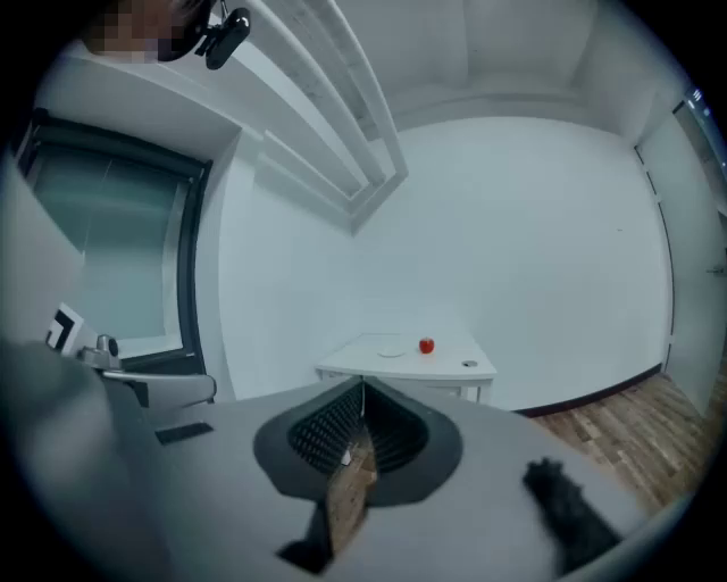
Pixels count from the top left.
what depth is the apple at <426, 346> at
Report lengths in cm. Return JSON.
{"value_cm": 83}
For this image, determine the depth of the point at <266, 258>. Report lengths in cm. Return JSON.
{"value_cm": 66}
Which is nearer to us in this shot, the point at <348, 248> or the point at <258, 239>? Return JSON.
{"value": "point at <258, 239>"}
What depth does the camera see the point at <425, 279> at? Report lengths in cm. Return JSON.
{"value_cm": 117}
What is the depth value of the point at <369, 222>? Report lengths in cm. Return JSON.
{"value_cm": 135}
As seen in the photo, which lies farther from the camera: the point at <446, 265> or the point at <250, 376>? Return JSON.
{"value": "point at <446, 265>"}
